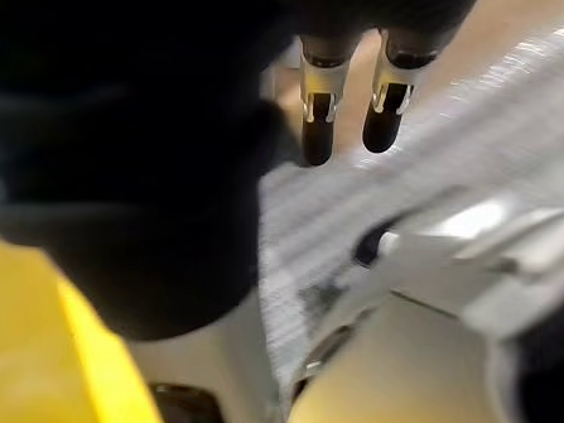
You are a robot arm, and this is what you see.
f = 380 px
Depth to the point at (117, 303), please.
Approximately 0.070 m.
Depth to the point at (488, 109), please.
Approximately 0.518 m.
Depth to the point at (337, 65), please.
Approximately 0.125 m.
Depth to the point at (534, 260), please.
Approximately 0.123 m.
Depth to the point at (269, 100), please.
Approximately 0.064 m.
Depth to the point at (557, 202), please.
Approximately 0.465 m.
